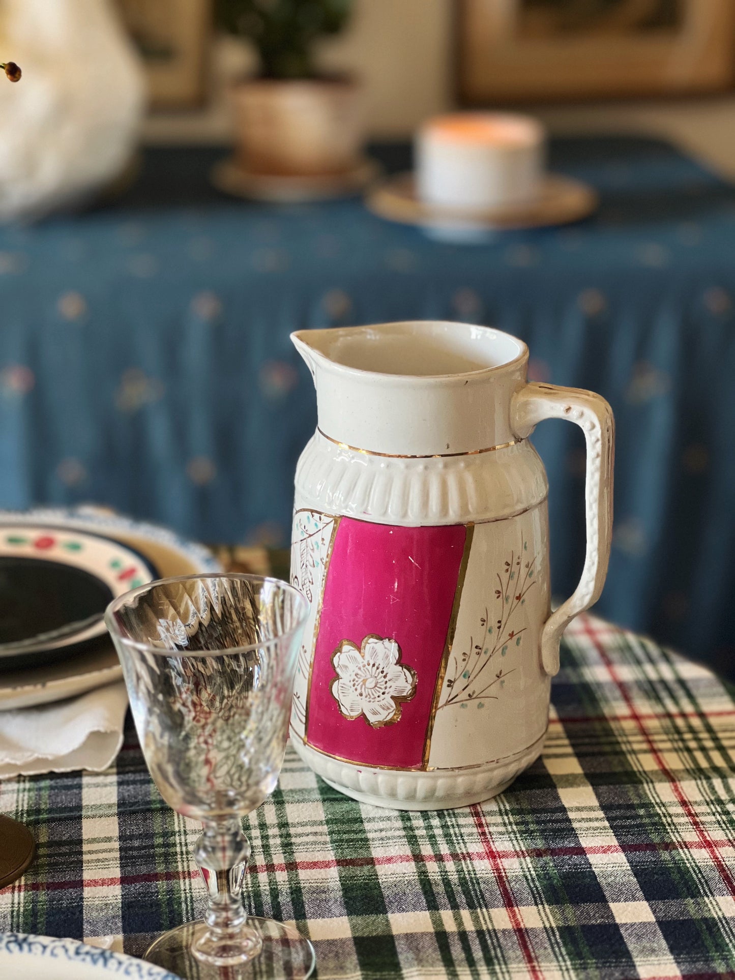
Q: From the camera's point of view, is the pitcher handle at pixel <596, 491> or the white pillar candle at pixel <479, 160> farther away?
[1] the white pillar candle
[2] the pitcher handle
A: 1
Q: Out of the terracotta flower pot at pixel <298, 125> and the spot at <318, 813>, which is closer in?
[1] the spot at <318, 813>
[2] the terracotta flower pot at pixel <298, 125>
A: 1
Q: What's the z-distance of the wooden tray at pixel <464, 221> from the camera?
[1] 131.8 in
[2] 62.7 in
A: 2
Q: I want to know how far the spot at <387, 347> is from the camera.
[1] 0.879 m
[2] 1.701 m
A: 1
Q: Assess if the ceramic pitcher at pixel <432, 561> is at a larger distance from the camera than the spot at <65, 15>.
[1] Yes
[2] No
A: 2
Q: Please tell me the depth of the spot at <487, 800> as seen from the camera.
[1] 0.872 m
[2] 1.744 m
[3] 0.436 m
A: 1
